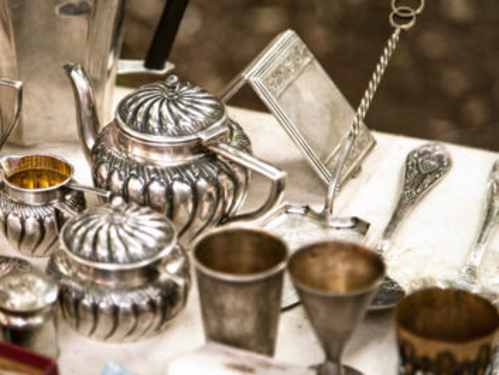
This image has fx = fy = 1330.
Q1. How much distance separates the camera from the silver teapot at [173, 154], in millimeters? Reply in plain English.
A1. The estimated depth of the silver teapot at [173, 154] from the camera is 773mm.

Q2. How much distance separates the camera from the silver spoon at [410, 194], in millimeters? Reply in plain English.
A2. The estimated depth of the silver spoon at [410, 194] from the camera is 870mm.

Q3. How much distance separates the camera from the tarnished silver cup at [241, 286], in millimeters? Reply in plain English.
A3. The estimated depth of the tarnished silver cup at [241, 286] from the camera is 643mm.

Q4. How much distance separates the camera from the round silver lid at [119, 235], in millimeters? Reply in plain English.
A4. The estimated depth of the round silver lid at [119, 235] from the camera is 708mm.

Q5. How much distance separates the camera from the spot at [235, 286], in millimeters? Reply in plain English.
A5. The estimated depth of the spot at [235, 286] from the camera is 643mm.

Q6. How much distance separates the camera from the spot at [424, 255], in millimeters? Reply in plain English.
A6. The estimated depth of the spot at [424, 255] from the camera is 810mm.

